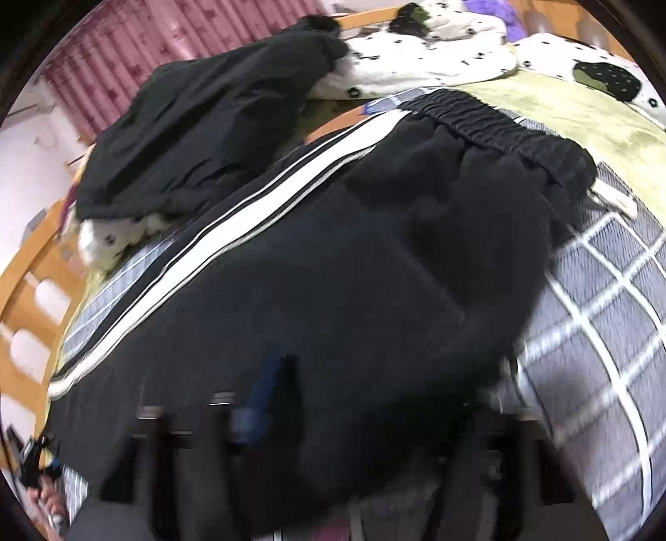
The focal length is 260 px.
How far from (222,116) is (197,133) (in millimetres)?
41

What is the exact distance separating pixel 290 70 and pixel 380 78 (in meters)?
0.196

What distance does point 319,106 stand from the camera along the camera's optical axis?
0.409m

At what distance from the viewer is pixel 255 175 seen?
0.934 feet

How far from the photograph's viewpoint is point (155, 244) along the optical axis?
14.05 inches

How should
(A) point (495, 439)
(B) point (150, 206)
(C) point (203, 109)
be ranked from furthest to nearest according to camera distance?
1. (B) point (150, 206)
2. (C) point (203, 109)
3. (A) point (495, 439)

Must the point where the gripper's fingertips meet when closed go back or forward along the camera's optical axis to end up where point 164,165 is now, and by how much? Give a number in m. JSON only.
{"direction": "forward", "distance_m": 0.132}

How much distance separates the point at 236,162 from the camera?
0.850 feet

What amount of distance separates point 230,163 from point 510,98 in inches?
16.14

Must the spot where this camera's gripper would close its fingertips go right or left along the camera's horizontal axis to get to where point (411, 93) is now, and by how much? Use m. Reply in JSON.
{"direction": "right", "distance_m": 0.097}

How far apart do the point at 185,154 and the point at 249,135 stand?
0.290ft

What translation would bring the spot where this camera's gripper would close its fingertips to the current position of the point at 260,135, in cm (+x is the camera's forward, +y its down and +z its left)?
(13.6, -21.7, 9.5)

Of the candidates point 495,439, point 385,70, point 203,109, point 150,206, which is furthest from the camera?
point 385,70

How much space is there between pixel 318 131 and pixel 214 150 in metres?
0.142

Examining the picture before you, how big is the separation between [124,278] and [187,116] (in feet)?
0.997

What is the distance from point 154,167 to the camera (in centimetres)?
26.6

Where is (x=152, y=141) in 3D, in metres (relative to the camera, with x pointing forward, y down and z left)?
(0.248, -0.199, 0.259)

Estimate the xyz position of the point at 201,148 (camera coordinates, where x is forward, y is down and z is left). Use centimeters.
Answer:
(24.8, -16.4, 16.5)

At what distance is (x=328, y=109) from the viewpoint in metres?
0.419

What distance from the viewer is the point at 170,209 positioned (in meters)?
0.267

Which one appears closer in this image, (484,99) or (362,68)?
(484,99)

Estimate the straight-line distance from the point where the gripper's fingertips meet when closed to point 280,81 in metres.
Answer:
0.329

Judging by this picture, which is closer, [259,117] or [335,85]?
[259,117]

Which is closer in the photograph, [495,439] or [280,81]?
[495,439]

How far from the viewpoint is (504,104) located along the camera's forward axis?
231mm

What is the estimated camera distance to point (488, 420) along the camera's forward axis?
0.215 feet

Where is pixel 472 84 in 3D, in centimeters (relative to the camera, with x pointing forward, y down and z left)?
(32.5, -37.7, -25.5)
